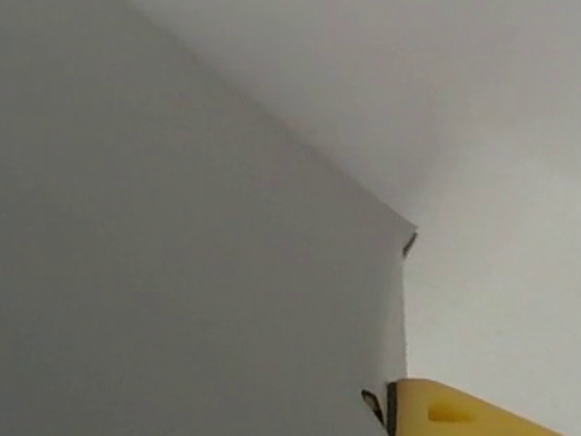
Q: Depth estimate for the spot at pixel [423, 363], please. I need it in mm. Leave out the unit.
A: 233
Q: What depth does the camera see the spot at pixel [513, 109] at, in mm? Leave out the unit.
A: 219
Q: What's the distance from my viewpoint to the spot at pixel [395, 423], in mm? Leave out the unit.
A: 80
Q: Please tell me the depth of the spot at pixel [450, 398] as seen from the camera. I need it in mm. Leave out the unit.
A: 85
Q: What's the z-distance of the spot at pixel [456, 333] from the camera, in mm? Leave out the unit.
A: 229
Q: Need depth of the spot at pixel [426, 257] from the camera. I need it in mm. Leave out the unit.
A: 229
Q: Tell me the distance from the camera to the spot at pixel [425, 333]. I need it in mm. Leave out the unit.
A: 231
